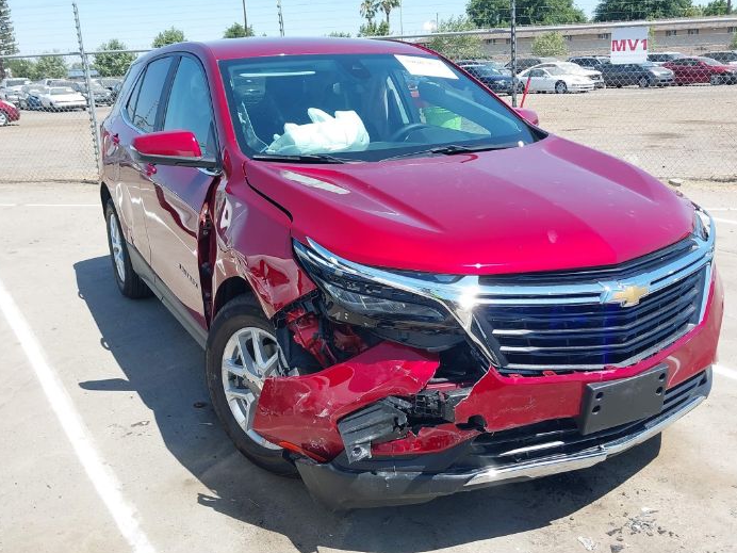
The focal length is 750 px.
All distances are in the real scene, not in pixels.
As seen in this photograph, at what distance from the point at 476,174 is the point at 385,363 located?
110 centimetres

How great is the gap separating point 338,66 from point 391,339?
2.14 m

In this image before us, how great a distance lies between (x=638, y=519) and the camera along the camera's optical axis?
2995 mm

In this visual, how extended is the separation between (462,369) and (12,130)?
91.4 ft

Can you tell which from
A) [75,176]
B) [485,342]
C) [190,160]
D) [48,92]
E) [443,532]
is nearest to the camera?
[485,342]

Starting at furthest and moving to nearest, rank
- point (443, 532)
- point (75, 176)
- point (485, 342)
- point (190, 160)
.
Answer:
point (75, 176)
point (190, 160)
point (443, 532)
point (485, 342)

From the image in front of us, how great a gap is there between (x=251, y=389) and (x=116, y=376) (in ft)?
5.74

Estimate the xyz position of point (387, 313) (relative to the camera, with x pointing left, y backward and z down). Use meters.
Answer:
(-0.06, -2.50, 0.13)

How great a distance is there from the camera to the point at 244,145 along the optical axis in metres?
3.45

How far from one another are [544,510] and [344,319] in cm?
128

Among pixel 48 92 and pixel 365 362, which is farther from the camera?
pixel 48 92

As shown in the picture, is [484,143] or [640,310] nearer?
[640,310]

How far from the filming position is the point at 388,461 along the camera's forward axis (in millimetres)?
2521

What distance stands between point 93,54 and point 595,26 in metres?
7.44

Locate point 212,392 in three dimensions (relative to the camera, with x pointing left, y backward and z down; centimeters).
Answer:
(72, -346, 54)

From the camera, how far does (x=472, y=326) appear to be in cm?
247

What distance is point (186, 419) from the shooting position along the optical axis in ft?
13.0

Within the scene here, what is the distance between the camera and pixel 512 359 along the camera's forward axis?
2.52m

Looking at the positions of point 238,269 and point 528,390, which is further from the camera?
point 238,269

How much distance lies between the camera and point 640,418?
2.69 metres

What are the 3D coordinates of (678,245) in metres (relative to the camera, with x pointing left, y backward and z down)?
(-1.21, -2.91, -0.12)

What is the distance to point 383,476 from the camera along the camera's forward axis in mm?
2502

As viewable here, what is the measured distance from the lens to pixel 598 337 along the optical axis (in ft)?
8.43
